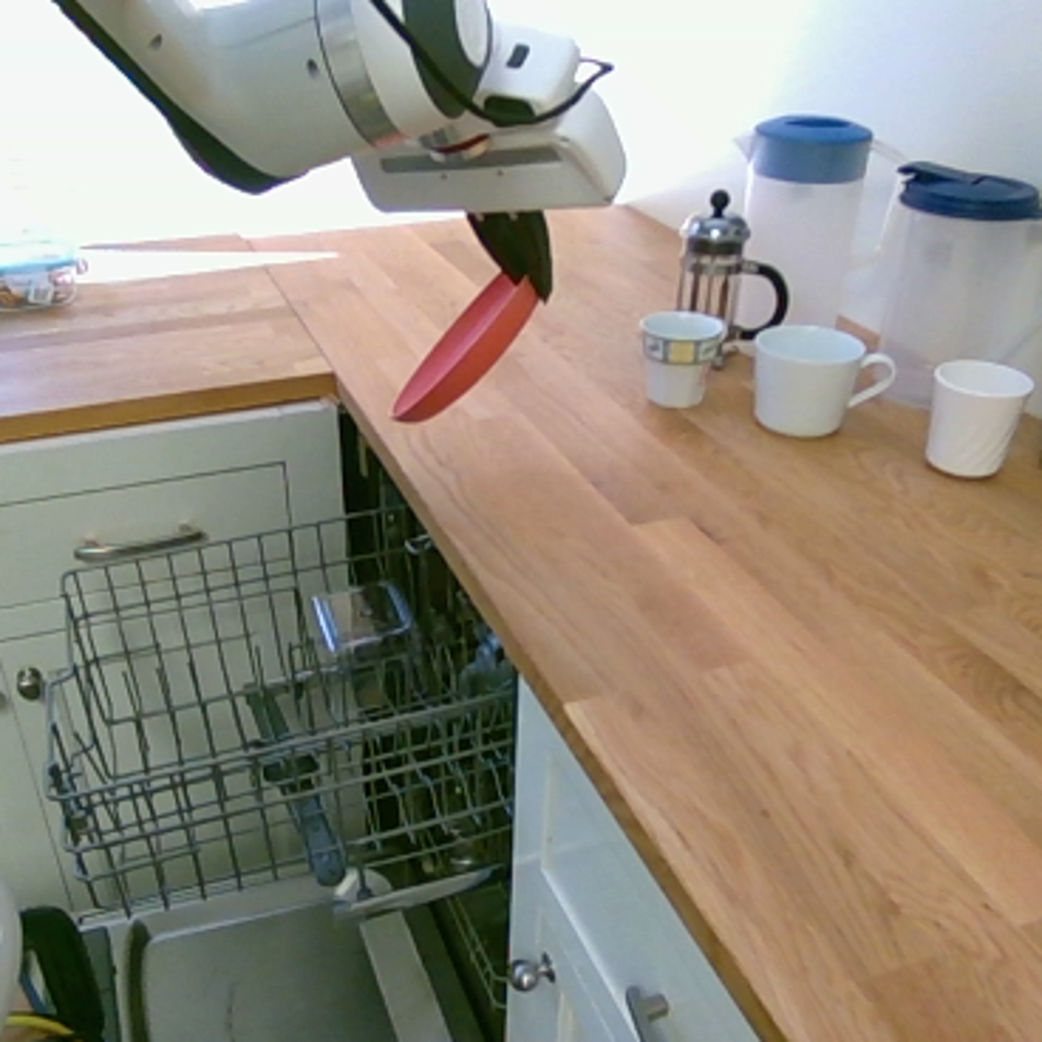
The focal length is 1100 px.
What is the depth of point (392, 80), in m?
0.573
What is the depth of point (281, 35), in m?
0.581
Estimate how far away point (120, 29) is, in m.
0.517
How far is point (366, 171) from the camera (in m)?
0.795
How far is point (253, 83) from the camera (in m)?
0.591
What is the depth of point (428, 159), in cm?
76.6
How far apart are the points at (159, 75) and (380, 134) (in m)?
0.119
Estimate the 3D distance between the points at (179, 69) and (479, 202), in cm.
27.0
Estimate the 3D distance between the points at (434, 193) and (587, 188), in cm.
12.1
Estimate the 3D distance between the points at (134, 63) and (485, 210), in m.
0.308
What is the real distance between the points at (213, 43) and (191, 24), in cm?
2.4
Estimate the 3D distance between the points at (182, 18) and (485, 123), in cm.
20.7
